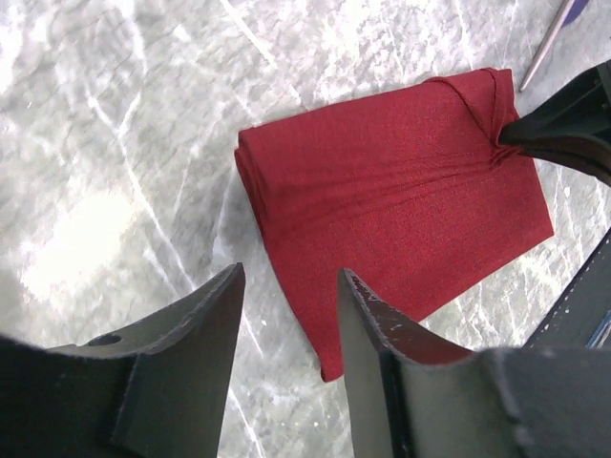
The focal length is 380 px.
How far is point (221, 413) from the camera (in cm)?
11.3
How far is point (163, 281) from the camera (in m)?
0.237
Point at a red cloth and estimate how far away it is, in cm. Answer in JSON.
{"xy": [395, 186], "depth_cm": 28.8}
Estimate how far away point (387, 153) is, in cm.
28.2
